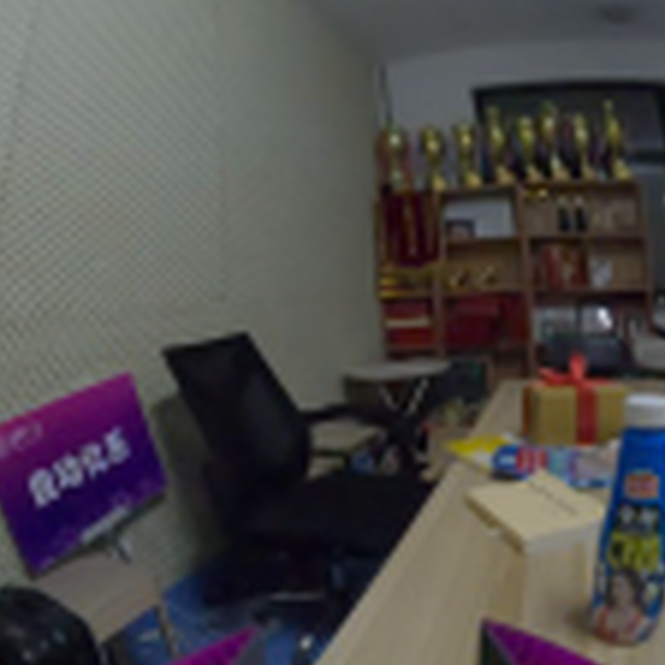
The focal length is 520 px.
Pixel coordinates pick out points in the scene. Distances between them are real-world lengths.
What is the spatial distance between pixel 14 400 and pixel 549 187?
122.78 inches

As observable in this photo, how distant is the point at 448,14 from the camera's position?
2939 mm

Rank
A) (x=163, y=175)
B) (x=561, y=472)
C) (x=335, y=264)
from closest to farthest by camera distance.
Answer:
(x=561, y=472) → (x=163, y=175) → (x=335, y=264)

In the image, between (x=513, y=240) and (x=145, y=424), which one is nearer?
(x=145, y=424)

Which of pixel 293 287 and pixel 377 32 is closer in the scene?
pixel 293 287

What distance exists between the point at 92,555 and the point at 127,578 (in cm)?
31.6

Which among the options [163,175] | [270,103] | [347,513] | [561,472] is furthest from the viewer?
[270,103]

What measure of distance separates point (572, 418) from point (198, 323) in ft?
4.652

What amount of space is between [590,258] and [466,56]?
1.801 meters

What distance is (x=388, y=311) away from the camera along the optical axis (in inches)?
140.96

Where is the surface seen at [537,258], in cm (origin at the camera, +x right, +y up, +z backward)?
(130.0, 52.0, -316.2)

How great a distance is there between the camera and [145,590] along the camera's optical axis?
44.76 inches

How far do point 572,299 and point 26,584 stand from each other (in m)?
3.264

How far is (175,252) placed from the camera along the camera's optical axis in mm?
1826

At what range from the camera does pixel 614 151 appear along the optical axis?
9.471 ft

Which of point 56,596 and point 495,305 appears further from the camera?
point 495,305

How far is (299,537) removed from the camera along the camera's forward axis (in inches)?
53.69

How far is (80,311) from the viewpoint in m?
1.423

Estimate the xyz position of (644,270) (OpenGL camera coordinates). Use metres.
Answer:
(1.970, 0.487, -2.900)

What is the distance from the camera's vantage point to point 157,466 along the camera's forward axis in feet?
5.300

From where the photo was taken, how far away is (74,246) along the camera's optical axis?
139.9 centimetres

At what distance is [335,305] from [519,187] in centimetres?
142.2

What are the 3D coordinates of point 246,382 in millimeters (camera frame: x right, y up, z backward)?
(-295, -165, -1752)
